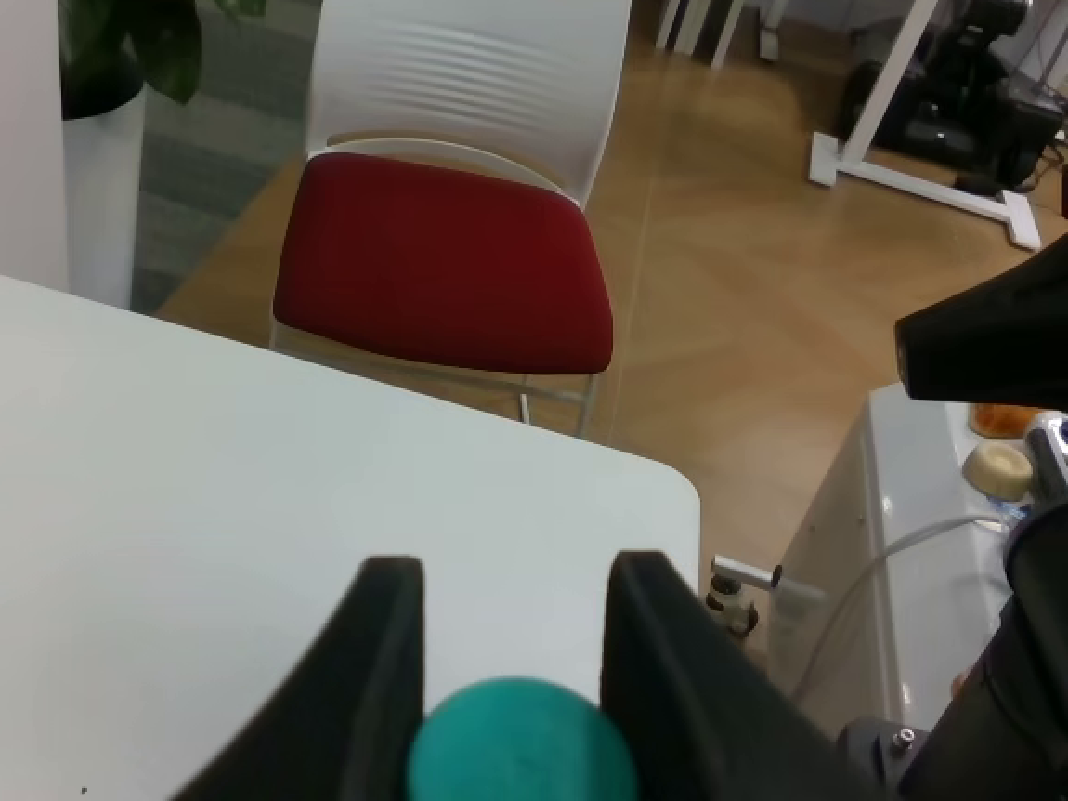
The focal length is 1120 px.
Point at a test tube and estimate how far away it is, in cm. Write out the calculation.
Location: (520, 751)
Edges: (416, 739), (621, 739)
Span in the image = 621 − 416 = 205 px
Real span ≈ 1.9 cm
Distance = focal length × real span / span in the image = 1120 × 1.9 / 205 = 10.4 cm
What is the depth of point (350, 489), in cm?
57.5
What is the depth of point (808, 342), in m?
2.231
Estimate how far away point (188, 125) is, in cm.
221.0
